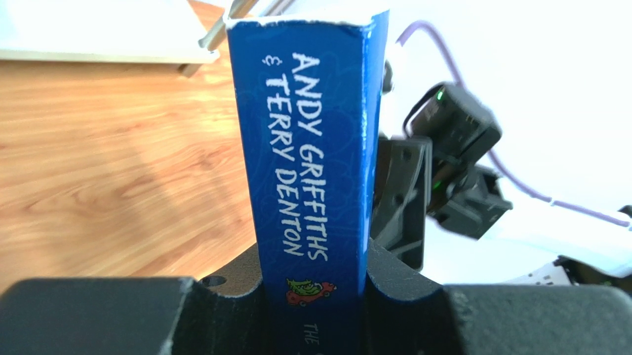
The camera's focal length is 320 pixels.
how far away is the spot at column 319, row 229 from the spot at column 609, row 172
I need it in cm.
81.3 cm.

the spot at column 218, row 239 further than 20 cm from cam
Yes.

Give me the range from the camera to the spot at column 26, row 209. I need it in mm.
301 mm.

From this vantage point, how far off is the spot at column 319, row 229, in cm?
6.8 cm.

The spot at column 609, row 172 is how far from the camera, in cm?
63.7 cm.

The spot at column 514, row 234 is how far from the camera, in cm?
34.8 cm.

